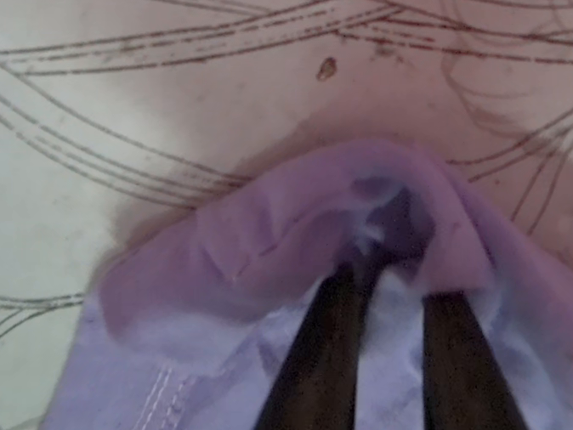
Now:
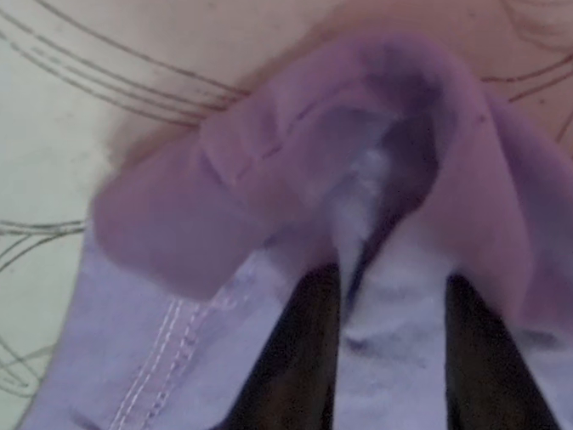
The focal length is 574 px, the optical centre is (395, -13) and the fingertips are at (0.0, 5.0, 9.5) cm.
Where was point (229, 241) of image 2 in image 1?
[223, 317]
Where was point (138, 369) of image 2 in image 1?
out of view
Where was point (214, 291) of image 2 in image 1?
[204, 361]
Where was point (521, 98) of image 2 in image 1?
[479, 178]
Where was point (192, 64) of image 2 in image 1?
[181, 150]
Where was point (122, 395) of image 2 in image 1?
out of view
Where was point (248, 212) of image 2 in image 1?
[244, 298]
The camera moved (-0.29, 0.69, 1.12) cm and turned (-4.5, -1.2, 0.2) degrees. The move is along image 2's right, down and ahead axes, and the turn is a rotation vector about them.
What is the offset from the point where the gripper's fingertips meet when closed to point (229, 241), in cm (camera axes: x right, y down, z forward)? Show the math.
Same point in image 1: (223, 317)
Lens distortion: small, but non-square pixels can throw off triangulation
Depth ~ 8.9 cm
Right of the camera ~ -2.6 cm
Down from the camera ~ 3.7 cm
From the fingertips = (right, down, depth) - fingertips = (-2.6, 3.7, 8.9) - (0.0, 5.0, 9.5) = (-2.6, -1.3, -0.6) cm
Between the fingers? maybe
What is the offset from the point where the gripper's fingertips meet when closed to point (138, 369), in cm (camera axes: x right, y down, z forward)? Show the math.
Same point in image 1: out of view, so can't triangulate
Depth ~ 10.7 cm
Right of the camera ~ -4.8 cm
Down from the camera ~ 6.7 cm
From the fingertips = (right, down, depth) - fingertips = (-4.8, 6.7, 10.7) - (0.0, 5.0, 9.5) = (-4.8, 1.7, 1.2) cm
Between the fingers? no
